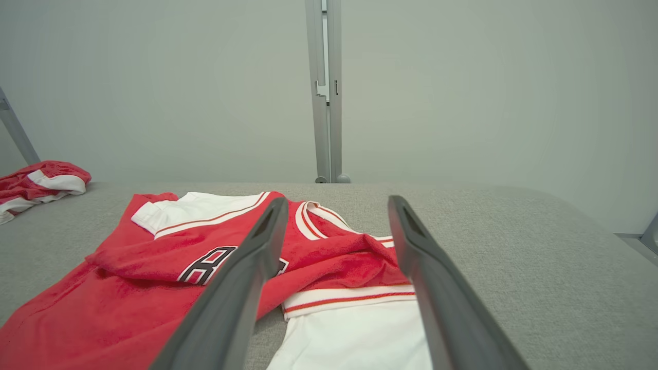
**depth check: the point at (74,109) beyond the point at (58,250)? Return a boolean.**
true

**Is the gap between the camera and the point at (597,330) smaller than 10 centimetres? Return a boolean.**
false

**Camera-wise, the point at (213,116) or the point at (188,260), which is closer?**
the point at (188,260)

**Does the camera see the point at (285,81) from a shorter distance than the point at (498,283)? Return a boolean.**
false

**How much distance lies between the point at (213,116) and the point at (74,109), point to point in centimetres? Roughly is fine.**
44 centimetres

